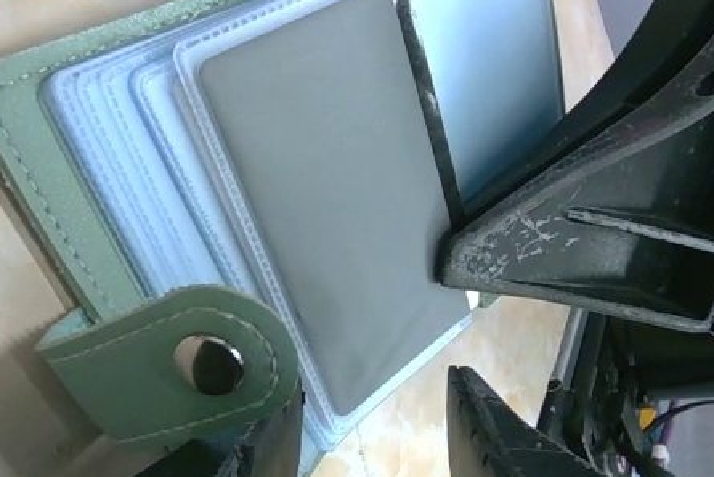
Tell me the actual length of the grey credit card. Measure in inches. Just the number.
3.4
